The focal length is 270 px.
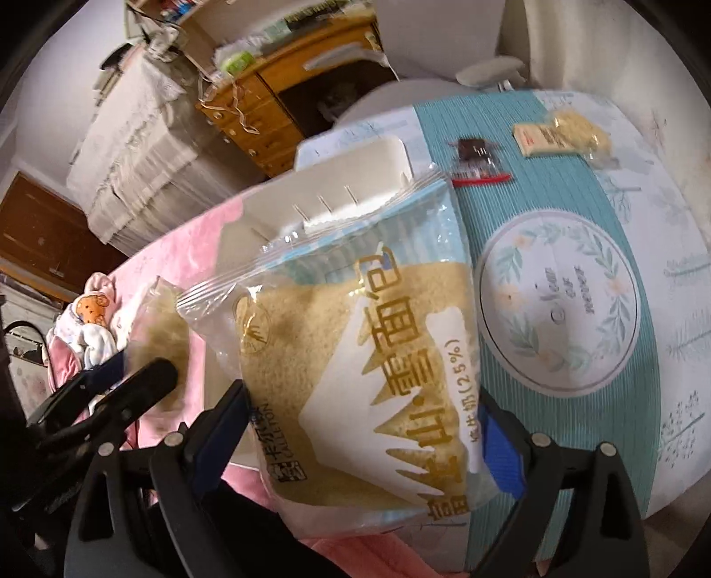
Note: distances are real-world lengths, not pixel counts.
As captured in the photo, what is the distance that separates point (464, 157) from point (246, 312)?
0.318 m

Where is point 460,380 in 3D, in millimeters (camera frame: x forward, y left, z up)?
(87, -36, -26)

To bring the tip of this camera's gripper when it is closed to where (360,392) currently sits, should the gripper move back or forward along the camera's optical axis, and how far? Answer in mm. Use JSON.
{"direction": "back", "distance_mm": 37}

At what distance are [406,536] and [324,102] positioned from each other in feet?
5.578

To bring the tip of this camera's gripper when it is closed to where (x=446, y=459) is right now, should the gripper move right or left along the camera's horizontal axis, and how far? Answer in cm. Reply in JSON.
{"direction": "right", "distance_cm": 3.1}

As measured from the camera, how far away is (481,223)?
0.268 metres

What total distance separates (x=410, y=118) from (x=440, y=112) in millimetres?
50

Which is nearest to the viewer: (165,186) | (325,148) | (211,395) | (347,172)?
(211,395)

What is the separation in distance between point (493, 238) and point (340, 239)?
0.740 ft

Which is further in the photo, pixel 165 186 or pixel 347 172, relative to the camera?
pixel 165 186

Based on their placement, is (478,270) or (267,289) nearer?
(267,289)

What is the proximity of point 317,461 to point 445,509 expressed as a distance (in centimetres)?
5.6

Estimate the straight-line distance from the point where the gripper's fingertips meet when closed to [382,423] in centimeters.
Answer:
4.1

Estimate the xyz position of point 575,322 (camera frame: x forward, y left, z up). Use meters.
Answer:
(0.201, -0.212, -0.016)

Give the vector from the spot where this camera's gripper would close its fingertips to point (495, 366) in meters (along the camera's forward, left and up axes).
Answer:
(0.094, -0.126, -0.019)

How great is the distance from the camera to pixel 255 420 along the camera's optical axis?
98 mm

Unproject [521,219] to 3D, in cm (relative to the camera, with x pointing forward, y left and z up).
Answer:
(25.0, -18.2, 9.6)

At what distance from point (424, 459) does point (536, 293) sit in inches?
8.55

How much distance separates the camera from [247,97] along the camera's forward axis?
0.819 m

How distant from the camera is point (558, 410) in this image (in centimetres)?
18.5

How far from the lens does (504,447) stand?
0.072m

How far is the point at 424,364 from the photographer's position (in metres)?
0.090

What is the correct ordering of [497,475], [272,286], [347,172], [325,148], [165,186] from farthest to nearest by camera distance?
[165,186]
[325,148]
[347,172]
[272,286]
[497,475]

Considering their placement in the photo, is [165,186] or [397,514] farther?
[165,186]

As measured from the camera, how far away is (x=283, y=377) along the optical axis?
0.320 feet

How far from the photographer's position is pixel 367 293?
9.5cm

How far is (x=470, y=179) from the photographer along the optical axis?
0.285m
